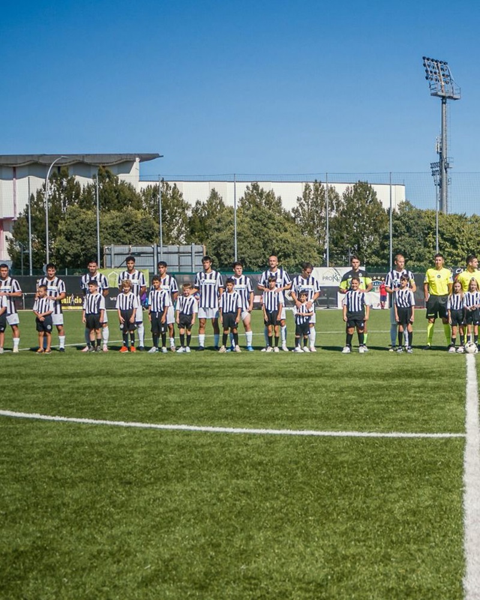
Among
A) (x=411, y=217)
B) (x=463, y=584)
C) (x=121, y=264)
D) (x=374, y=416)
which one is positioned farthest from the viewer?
(x=411, y=217)

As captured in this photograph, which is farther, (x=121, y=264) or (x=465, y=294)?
(x=121, y=264)

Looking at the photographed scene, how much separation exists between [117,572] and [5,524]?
1091 millimetres

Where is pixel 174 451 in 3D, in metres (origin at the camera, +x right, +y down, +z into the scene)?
(-0.55, 1.27, 6.32)

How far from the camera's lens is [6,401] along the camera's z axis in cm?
917

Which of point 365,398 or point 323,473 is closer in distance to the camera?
point 323,473

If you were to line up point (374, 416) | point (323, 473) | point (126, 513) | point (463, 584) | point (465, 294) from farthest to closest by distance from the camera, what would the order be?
point (465, 294) → point (374, 416) → point (323, 473) → point (126, 513) → point (463, 584)

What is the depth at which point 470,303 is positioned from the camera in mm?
15219

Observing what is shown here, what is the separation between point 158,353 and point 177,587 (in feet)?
40.4

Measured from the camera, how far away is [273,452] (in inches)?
244

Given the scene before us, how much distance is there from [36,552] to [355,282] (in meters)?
11.7

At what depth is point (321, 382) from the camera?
34.7ft

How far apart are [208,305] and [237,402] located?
8185 millimetres

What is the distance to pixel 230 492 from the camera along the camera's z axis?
16.6 ft

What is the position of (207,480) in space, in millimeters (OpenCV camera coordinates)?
(-228, 1284, 5355)

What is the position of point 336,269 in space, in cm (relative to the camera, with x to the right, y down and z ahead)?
(565, -178, 4428)

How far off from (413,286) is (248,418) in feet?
27.8

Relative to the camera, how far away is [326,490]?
5055 millimetres

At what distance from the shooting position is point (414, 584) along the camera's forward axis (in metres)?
3.55

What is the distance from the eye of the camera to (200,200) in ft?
211

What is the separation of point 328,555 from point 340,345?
1374 cm

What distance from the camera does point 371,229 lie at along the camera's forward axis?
198ft

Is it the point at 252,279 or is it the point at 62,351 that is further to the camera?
the point at 252,279
